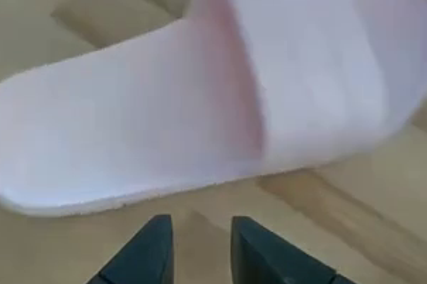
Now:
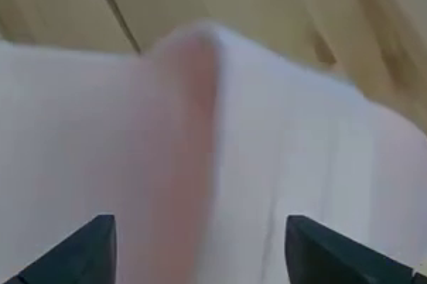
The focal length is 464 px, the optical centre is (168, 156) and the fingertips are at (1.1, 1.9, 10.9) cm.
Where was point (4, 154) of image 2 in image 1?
[130, 105]
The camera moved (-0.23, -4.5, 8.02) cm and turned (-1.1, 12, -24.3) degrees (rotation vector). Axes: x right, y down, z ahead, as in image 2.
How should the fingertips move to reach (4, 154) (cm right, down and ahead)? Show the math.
Match in image 1: (130, 105)
Lens distortion: small
Without the rotation = (130, 105) rotated by (1.1, -12, 24.3) degrees = (59, 62)
Disparity in y = 62 − 154 = -92 px
Pixels from centre = 62 − 156 = -94 px
Depth = (focal length × move down − pixels from centre × move ahead) ÷ disparity = (464 × (-4.5) − (-94) × 8.02) ÷ (-92) = (-2088 − (-753.88)) ÷ (-92) = -1334.12 ÷ (-92) = 14.5 cm
Right of the camera = (x − centre x) × depth ÷ focal length = (4 − 168) × 14.5 ÷ 464 = -5.1 cm
Down from the camera = (y − centre y) × depth ÷ focal length = (154 − 156) × 14.5 ÷ 464 = -0.1 cm
From the fingertips = (right, down, depth) − fingertips = (-5.1, -0.1, 14.5) − (1.1, 1.9, 10.9) = (-6.2, -2.0, 3.6) cm
Would the fingertips close on that exact spot? no
